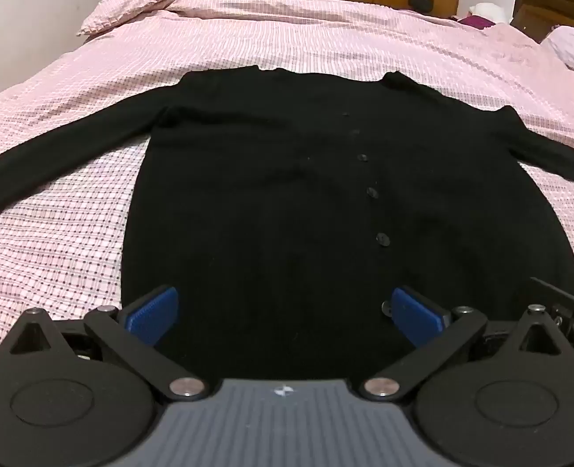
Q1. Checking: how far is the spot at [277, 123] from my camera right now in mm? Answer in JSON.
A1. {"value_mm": 357}

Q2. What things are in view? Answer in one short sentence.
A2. I can see a black buttoned garment, a pink and white bedspread and my own gripper with blue pads.

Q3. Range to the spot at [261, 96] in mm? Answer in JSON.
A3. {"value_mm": 409}

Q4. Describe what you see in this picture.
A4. A black long-sleeved garment with buttons down the front is laid out on a pink and white patterned bedspread, with your gripper in the foreground.

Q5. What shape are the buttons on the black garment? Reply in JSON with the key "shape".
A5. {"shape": "round"}

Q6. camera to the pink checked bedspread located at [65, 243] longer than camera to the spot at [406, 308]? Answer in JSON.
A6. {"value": true}

